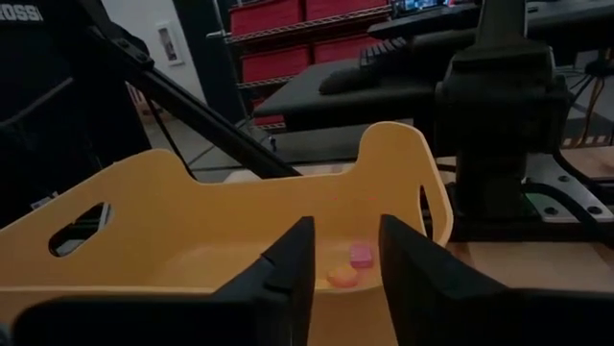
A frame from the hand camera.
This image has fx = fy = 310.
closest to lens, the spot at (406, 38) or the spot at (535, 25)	spot at (535, 25)
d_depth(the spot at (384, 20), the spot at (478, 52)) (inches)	67
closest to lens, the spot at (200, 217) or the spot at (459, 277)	spot at (459, 277)
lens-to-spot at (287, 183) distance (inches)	12
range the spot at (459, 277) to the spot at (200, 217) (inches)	12
